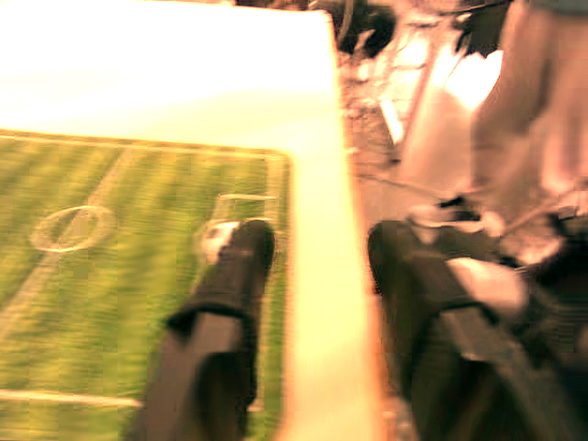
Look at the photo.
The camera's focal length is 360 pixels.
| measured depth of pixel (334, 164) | 10.3in |
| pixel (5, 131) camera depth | 11.4in |
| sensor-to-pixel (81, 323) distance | 6.2in |
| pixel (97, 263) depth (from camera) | 7.2in |
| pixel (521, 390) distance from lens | 2.5in |
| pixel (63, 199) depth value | 8.8in |
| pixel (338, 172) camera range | 10.0in |
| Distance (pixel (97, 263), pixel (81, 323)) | 1.4in |
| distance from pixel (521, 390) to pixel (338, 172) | 7.9in |
